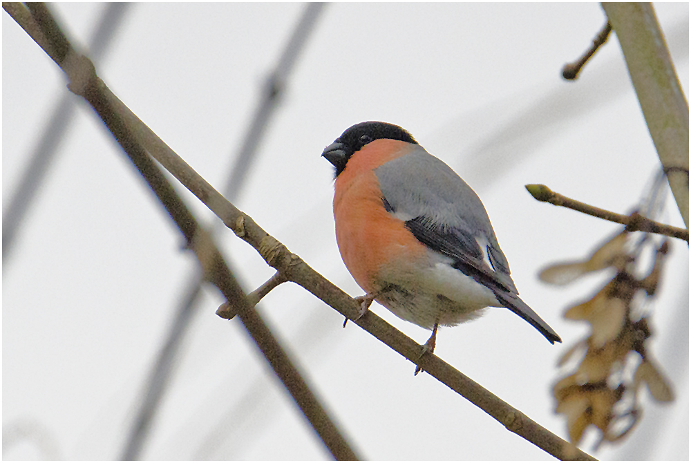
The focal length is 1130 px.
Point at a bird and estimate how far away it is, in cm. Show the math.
Location: (417, 233)
Opposite edges: (340, 137), (551, 343)
Span in the image = √((551 - 340)² + (343 - 137)²) = 295 px
Actual span ≈ 13.9 cm
Distance from the camera = focal length × actual span / span in the image = 1130 × 13.9 / 295 = 53.2 cm
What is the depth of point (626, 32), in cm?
36.6
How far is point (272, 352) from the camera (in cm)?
34.5
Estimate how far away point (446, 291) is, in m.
0.51
